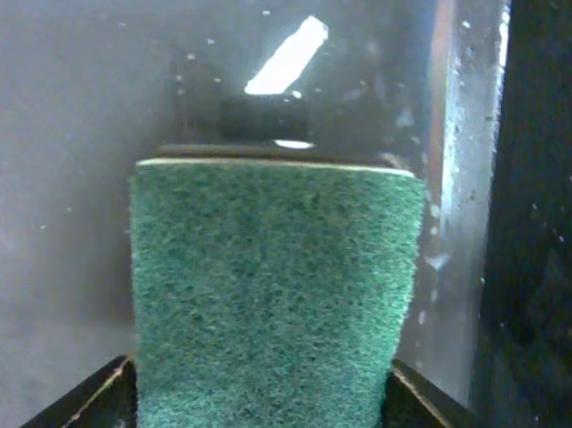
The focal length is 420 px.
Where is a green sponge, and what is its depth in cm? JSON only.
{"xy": [275, 241], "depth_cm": 7.9}
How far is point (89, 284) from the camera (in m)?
0.111
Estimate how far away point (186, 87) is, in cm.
10.1
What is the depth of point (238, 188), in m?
0.077
